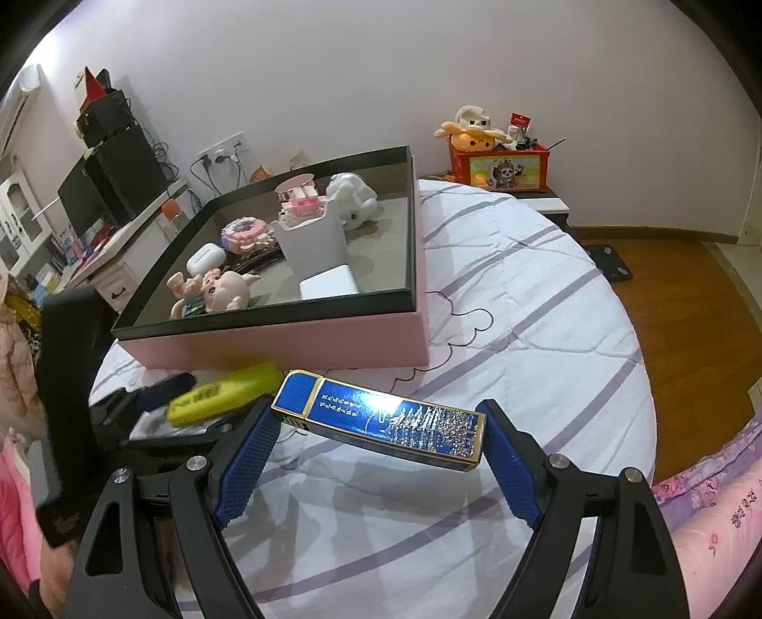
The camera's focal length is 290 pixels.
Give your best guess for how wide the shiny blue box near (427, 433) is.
0.021 meters.
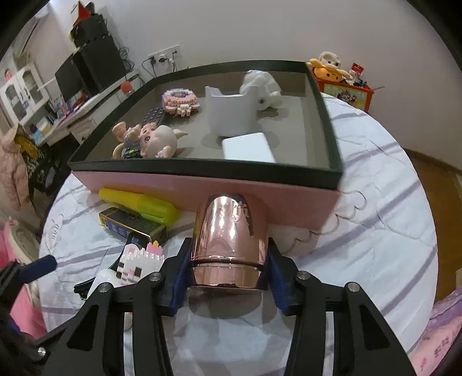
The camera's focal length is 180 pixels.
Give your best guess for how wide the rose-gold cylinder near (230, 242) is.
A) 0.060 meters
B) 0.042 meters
B
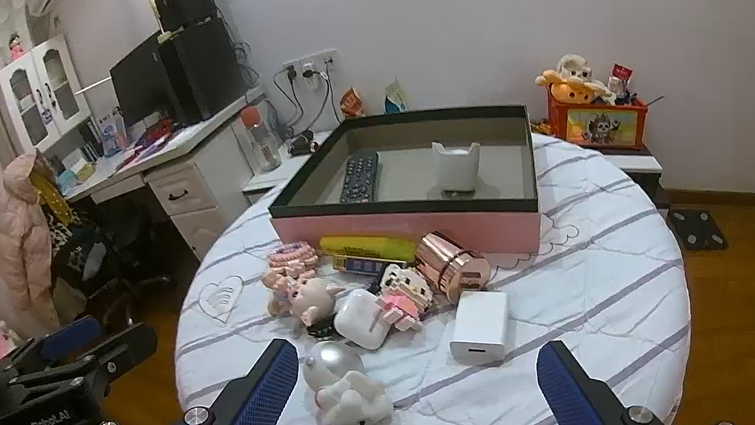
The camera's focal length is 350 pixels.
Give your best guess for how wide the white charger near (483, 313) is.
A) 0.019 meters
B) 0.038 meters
B
